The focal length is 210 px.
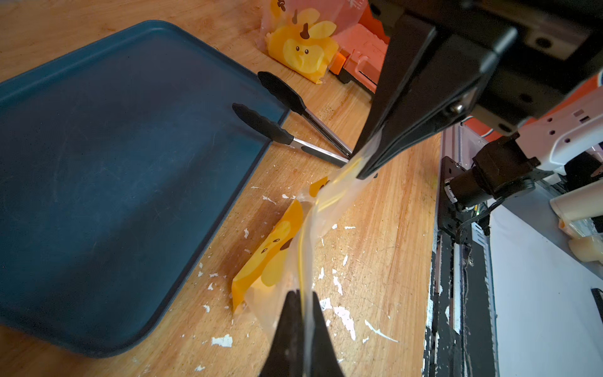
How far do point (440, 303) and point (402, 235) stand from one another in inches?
4.05

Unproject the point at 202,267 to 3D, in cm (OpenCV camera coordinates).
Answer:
(-11.0, 8.5, 22.6)

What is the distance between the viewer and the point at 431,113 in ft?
0.371

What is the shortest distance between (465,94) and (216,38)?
0.453 metres

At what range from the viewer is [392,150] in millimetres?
128

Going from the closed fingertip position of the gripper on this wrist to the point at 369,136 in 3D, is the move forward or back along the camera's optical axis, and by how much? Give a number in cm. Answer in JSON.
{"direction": "forward", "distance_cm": 3.3}

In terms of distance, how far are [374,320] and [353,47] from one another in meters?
0.493

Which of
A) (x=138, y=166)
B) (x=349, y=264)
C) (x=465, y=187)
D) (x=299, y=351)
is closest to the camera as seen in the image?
(x=299, y=351)

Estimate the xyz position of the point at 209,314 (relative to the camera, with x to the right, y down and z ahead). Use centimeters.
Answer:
(-9.5, 12.3, 20.9)

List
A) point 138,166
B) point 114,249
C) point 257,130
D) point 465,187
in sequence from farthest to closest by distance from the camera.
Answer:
point 465,187, point 257,130, point 138,166, point 114,249

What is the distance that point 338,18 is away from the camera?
381 mm

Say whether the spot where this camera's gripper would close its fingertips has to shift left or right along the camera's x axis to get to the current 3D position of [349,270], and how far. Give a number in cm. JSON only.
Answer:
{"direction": "right", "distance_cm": 6.0}

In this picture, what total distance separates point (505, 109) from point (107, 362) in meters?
0.324

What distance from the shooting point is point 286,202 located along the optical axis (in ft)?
0.978

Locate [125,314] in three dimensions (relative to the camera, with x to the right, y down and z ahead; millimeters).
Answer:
(-158, 108, 185)

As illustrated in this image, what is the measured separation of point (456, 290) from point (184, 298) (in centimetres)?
38.6

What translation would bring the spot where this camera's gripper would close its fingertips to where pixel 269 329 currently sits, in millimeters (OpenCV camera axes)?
(-35, 84, 111)

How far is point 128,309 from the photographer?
187mm

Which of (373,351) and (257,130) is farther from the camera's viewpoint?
(257,130)

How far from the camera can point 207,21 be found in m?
0.423

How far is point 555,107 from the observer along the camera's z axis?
0.326ft

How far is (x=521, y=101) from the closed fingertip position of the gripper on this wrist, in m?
0.143

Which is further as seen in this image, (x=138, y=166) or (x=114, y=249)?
(x=138, y=166)

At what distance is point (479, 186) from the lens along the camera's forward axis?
1.261 feet

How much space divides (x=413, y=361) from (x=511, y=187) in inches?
11.96

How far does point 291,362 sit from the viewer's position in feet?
0.200
